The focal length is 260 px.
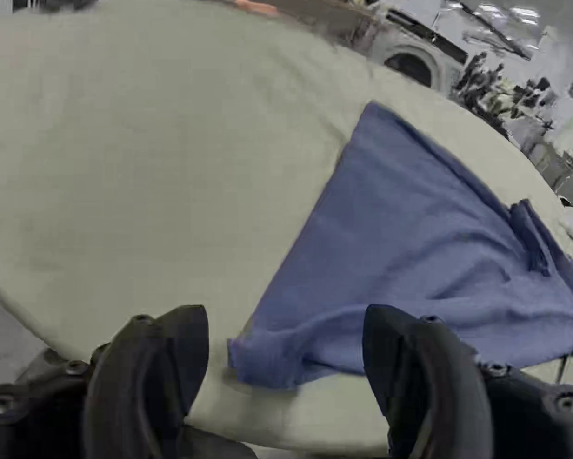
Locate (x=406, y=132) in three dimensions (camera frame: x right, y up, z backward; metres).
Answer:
(0.195, 0.151, -0.377)

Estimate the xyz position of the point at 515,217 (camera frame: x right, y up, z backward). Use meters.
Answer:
(0.373, 0.004, -0.328)

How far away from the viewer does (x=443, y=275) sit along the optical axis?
232mm

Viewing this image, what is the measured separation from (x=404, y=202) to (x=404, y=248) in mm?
63

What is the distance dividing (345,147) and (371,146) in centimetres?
4.4

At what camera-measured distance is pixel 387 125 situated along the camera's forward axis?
1.212 ft

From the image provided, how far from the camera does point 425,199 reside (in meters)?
0.289

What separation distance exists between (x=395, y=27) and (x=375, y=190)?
1.201 metres

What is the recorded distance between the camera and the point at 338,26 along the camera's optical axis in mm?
954

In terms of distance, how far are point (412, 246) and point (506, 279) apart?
15.1cm

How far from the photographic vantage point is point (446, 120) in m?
0.567

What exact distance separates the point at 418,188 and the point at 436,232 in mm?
63

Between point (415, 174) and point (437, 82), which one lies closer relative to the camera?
point (415, 174)

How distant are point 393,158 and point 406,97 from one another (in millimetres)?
357

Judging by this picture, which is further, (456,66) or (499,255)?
(456,66)

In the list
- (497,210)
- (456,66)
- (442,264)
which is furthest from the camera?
(456,66)

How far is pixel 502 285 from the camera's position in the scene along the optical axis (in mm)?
242

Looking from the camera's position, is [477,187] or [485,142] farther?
[485,142]

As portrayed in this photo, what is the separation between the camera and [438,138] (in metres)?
0.439

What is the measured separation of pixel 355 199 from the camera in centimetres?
25.4

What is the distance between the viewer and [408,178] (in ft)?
0.981

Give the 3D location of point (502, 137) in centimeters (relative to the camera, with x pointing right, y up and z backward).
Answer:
(101.9, 38.8, -91.9)

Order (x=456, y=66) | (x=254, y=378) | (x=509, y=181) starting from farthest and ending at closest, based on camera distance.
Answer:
(x=456, y=66)
(x=509, y=181)
(x=254, y=378)
